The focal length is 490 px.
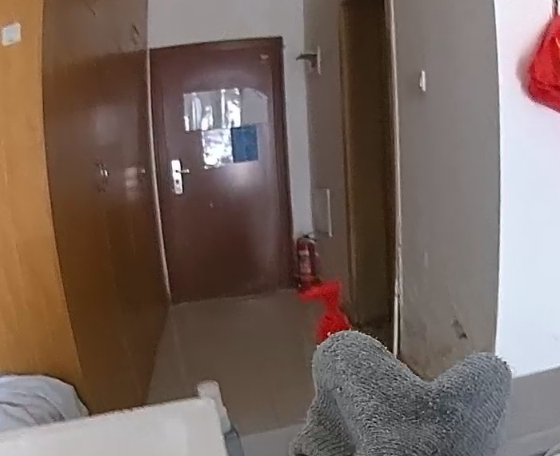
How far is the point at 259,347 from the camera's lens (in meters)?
2.737

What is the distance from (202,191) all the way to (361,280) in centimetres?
151.4

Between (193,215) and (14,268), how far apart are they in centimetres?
251.7

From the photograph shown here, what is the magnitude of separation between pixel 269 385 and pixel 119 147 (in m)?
1.386

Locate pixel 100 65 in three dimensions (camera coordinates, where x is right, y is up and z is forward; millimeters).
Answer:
(-782, 729, 1961)

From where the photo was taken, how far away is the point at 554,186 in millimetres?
1339

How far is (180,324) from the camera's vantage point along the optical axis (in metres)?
3.315

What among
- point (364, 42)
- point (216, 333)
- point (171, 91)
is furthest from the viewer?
point (171, 91)

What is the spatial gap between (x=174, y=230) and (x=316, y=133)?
1.276 meters

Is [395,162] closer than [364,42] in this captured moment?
Yes

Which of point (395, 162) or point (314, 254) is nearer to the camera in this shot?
point (395, 162)

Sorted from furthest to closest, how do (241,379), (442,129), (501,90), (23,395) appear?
(241,379), (442,129), (501,90), (23,395)

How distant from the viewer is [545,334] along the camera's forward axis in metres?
1.403

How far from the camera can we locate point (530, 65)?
1.242 metres

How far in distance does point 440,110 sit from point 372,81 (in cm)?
112.5

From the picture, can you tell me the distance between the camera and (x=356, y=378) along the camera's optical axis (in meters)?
0.106

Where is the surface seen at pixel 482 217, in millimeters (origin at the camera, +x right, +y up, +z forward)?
(614, 49, 1434)

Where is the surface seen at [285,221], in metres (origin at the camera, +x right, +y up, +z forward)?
(0.040, 0.050, 3.877)

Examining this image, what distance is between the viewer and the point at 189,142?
12.152ft

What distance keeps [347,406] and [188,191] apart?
146.66 inches

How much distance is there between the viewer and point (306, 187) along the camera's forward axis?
3.871 metres

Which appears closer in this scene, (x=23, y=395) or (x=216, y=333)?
(x=23, y=395)

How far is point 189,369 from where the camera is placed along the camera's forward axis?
255.1 cm
